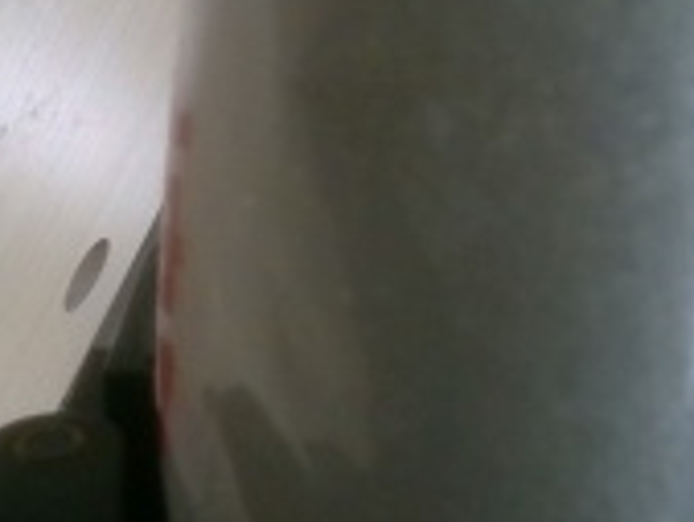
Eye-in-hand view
estimated 3D distance, the surface at (x=63, y=174) to the surface at (x=71, y=293): 4.9 inches
estimated 3D distance, the surface at (x=34, y=88) to the surface at (x=630, y=429): 13.7 inches
estimated 3D distance, the surface at (x=75, y=511) to the surface at (x=618, y=421): 1.6 inches
the surface at (x=63, y=174) z-depth: 17.0 inches
excess range of the surface at (x=71, y=293) relative to the surface at (x=34, y=88): 6.8 inches
